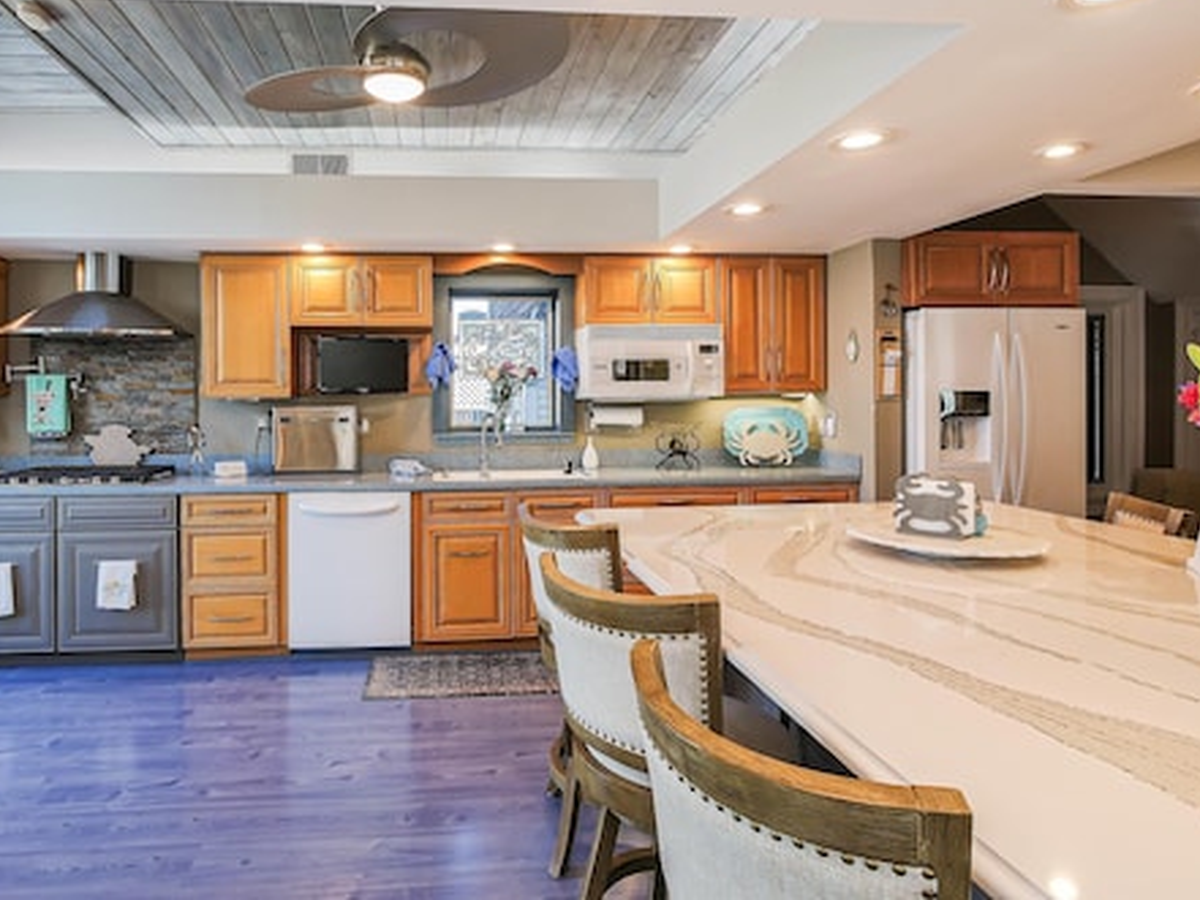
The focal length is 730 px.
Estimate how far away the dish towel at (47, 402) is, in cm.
410.9
